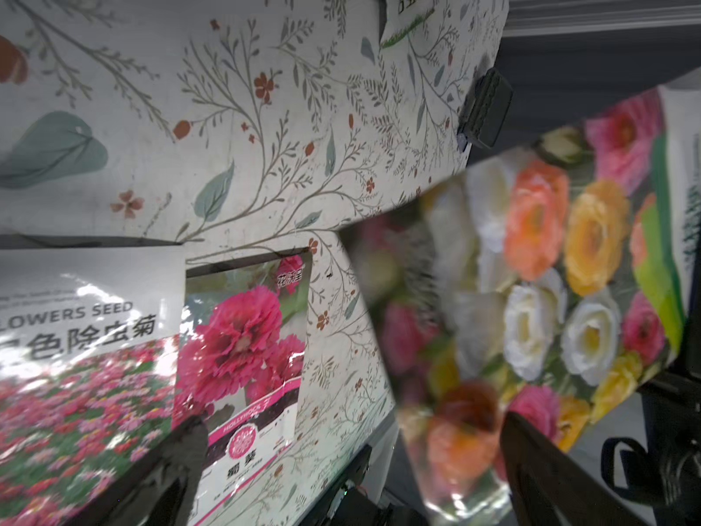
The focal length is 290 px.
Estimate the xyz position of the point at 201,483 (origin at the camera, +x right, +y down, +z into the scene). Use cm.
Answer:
(-10.0, 13.8, 19.7)

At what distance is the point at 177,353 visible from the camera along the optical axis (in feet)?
0.51

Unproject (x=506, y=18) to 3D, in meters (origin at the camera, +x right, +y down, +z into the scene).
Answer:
(0.262, -0.384, 0.496)

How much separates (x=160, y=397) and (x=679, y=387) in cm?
24.9

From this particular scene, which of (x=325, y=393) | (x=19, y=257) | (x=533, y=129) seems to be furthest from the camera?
(x=533, y=129)

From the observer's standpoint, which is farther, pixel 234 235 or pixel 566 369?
pixel 234 235

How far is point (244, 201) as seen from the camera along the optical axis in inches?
6.52

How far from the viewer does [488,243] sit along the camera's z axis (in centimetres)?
8.0

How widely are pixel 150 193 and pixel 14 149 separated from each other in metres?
0.04

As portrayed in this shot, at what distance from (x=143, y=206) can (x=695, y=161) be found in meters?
0.21

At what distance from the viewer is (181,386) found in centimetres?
16.3

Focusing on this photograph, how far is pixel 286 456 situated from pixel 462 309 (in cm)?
28.2

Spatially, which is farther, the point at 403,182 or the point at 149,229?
the point at 403,182

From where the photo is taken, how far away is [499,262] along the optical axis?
8.3 centimetres

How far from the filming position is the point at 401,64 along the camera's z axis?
26.3 cm

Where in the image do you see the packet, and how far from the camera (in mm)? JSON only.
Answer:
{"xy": [542, 281], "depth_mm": 92}

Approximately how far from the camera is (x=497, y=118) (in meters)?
0.45

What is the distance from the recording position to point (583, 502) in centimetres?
6.1
